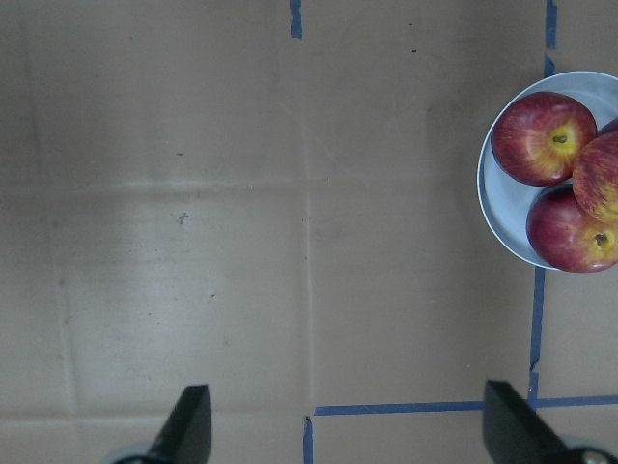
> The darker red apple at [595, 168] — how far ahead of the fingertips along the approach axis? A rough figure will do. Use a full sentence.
Ignoring sideways offset, the darker red apple at [595, 168] is ahead of the fingertips along the tool axis by 18cm.
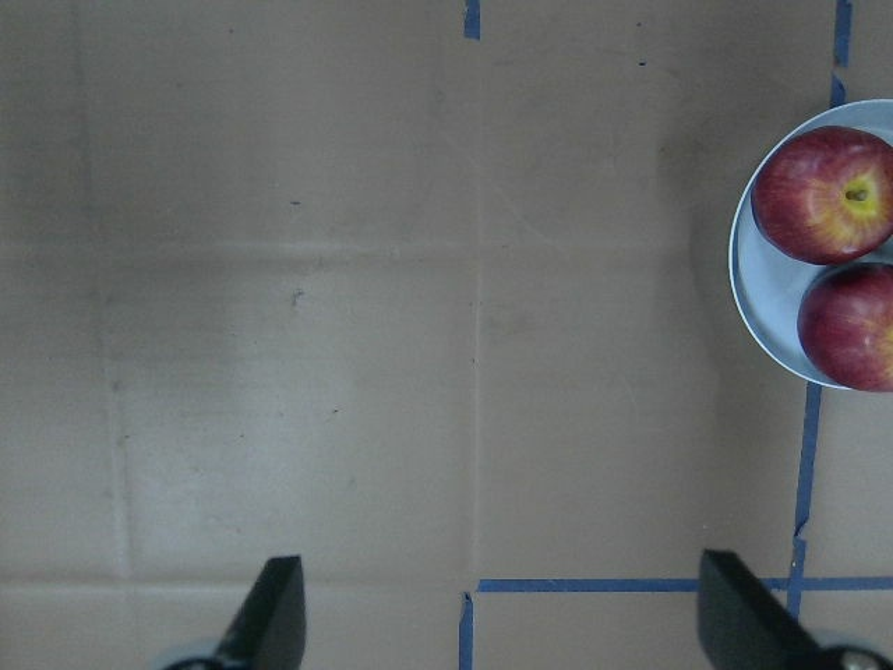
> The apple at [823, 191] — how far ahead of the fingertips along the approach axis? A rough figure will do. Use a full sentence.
Ignoring sideways offset, the apple at [823, 191] is ahead of the fingertips along the tool axis by 21cm.
